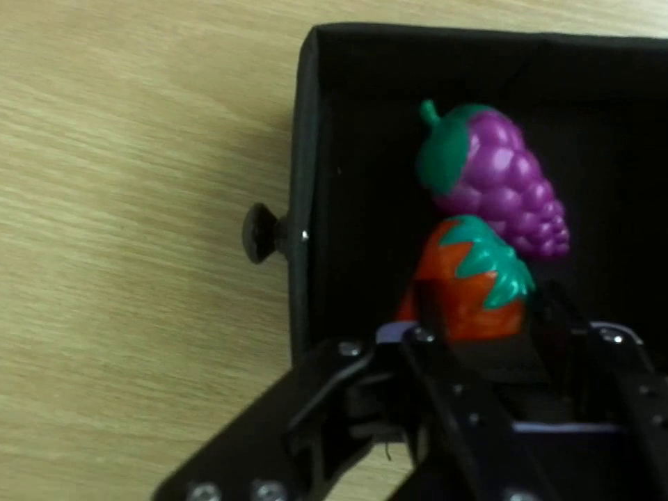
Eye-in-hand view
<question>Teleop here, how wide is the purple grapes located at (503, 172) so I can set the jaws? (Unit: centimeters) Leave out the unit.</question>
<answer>4.0</answer>
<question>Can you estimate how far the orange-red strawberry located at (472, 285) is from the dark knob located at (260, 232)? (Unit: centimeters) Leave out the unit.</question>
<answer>8.6</answer>
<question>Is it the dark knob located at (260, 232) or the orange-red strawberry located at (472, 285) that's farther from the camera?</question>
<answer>dark knob</answer>
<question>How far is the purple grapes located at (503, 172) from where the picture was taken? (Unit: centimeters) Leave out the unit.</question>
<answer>18.4</answer>
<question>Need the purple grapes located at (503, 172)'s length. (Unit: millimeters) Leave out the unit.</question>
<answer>65</answer>
